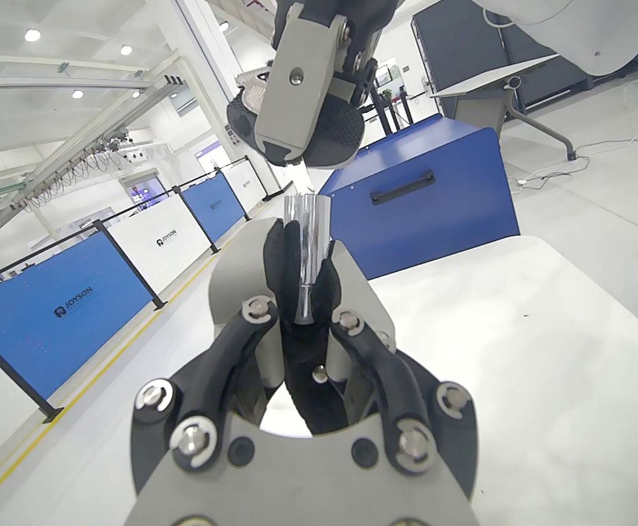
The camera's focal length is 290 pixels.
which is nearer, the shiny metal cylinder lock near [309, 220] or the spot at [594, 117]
the shiny metal cylinder lock near [309, 220]
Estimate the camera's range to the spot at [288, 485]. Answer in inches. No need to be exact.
2in
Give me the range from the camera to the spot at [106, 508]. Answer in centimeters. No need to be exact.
118cm
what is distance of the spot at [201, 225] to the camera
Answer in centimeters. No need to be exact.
448cm
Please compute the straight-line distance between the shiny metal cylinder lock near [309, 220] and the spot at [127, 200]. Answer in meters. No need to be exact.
7.09m
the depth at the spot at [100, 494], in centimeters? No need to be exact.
126cm
